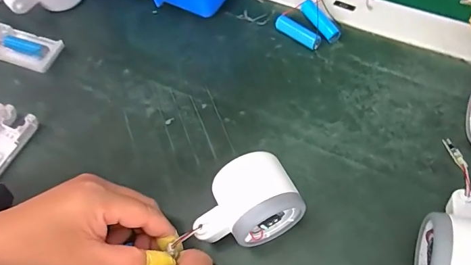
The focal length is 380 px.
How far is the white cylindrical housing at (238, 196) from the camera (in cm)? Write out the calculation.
Opposite edges: (169, 250), (288, 175)
Actual size ≈ 10.8 cm
Size in the image = √((288 - 169)² + (250 - 175)²) = 141 px
Depth = focal length × actual size / size in the image = 380 × 10.8 / 141 = 29.1 cm
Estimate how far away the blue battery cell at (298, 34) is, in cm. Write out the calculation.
Opposite edges: (276, 19), (319, 45)
Actual size ≈ 5.1 cm
Size in the image = √((319 - 276)² + (45 - 19)²) = 50 px
Depth = focal length × actual size / size in the image = 380 × 5.1 / 50 = 38.8 cm
